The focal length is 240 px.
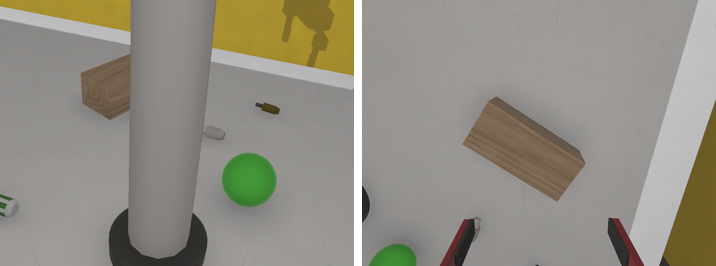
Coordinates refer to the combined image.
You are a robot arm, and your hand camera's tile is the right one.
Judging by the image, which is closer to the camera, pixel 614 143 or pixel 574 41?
pixel 574 41

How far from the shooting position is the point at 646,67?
0.947ft

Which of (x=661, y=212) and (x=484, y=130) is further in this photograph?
(x=661, y=212)

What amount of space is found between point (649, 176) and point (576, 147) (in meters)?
0.106

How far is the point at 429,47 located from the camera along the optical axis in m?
0.284

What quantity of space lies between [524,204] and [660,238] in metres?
0.200

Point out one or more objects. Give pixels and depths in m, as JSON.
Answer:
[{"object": "block", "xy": [524, 148], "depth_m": 0.264}, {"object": "plug", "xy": [477, 227], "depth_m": 0.330}]

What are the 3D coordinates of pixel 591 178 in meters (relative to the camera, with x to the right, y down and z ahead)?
(0.070, 0.061, 0.324)

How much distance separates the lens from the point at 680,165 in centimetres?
31.9

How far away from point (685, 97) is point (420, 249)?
41.4 centimetres

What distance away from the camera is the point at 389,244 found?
350mm

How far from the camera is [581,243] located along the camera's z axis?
1.145ft

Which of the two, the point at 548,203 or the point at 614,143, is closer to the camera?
the point at 614,143

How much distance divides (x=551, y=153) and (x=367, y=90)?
0.237 metres

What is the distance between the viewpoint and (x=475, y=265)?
0.359 meters

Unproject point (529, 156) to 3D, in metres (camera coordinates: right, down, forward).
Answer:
(-0.011, 0.026, 0.266)

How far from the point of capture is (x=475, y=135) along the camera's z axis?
0.260 metres

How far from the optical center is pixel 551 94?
0.297 m
